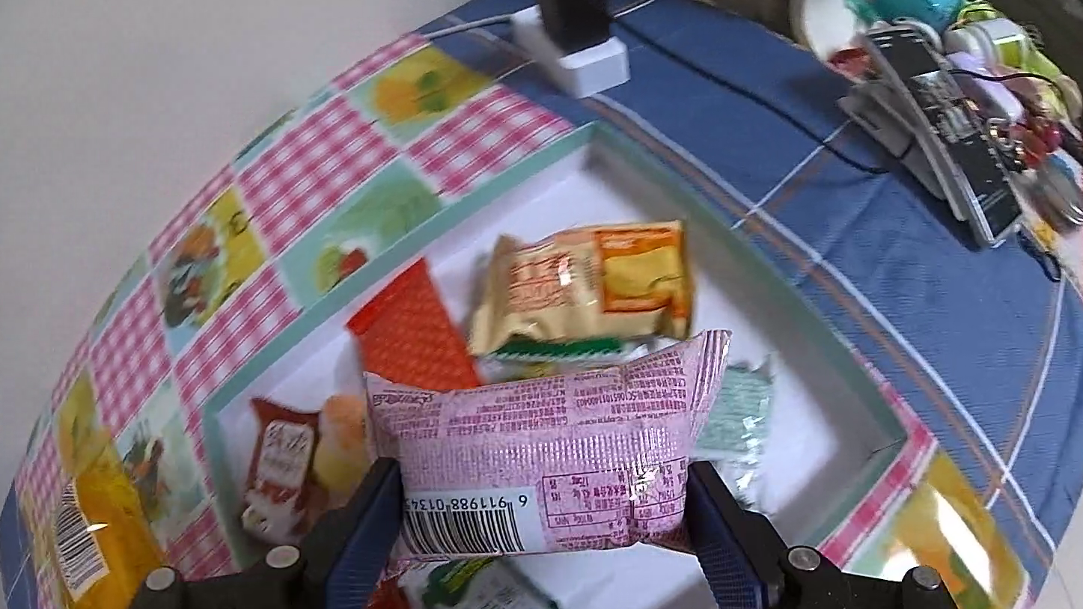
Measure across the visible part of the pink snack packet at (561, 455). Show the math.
Real size ≈ 4.2 cm
Edge pixels: (551, 376), (575, 551)
Size in pixels = √((575 − 551)² + (551 − 376)²) = 177 px
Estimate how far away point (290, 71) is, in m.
0.330
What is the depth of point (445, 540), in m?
0.100
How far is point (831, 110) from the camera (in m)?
0.250
